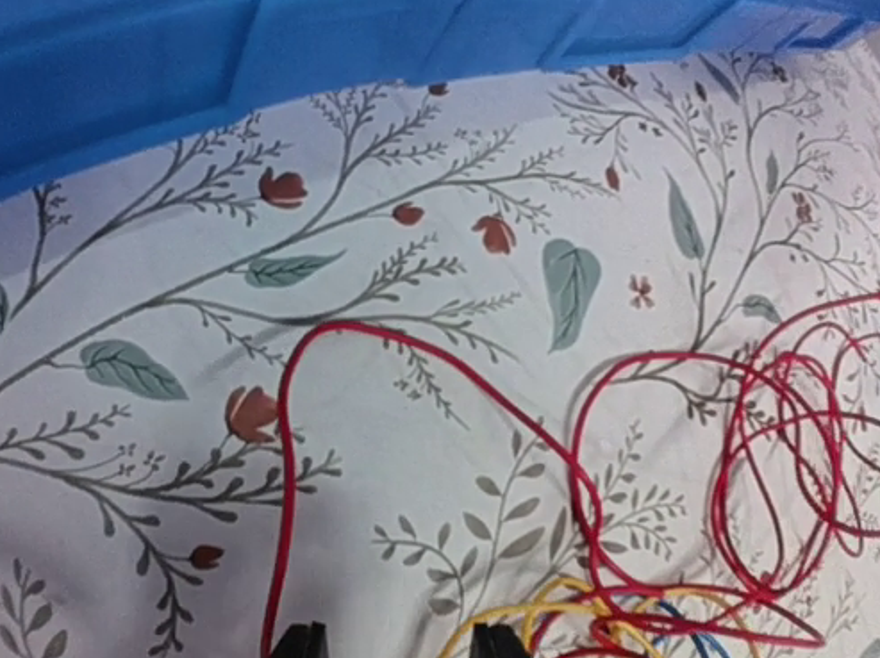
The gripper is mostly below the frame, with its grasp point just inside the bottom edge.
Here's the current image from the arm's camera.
Is the target, the blue bin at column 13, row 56, left or right of where the fingers are?
Left

in my own camera frame should I move up or down so I'm pointing straight at the blue bin
Up

After a 1 inch push forward along its pointing axis, is the end effector still shy of the blue bin? Reply YES or NO.
NO

